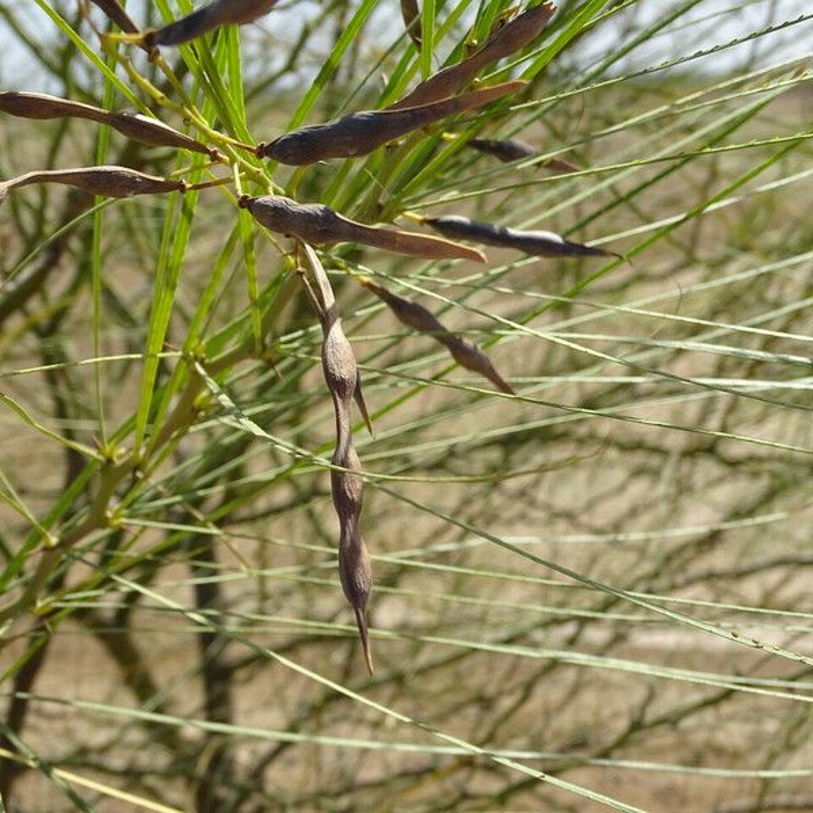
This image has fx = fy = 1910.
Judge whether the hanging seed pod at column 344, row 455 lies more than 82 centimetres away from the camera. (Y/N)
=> N.
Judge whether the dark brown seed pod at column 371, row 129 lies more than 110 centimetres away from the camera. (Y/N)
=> N.
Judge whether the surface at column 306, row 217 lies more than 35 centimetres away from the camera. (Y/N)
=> Y.
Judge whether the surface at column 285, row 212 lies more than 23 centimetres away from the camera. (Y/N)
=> Y.
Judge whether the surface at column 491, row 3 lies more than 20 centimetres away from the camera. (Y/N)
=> Y.
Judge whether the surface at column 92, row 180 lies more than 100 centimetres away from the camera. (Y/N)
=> N.
